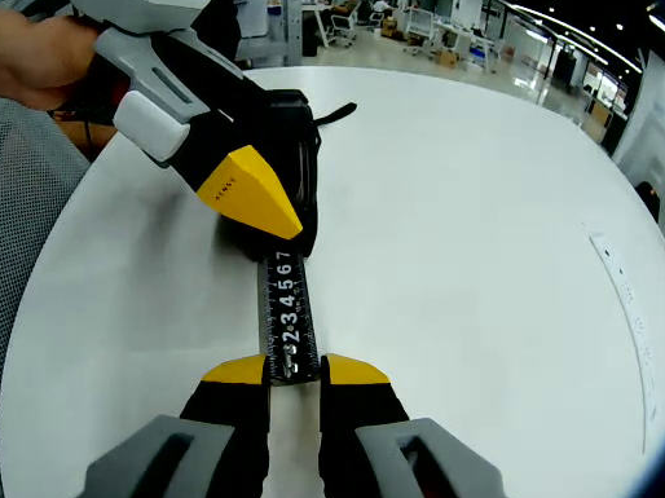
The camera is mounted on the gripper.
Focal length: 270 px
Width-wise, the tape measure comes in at 2 centimetres.
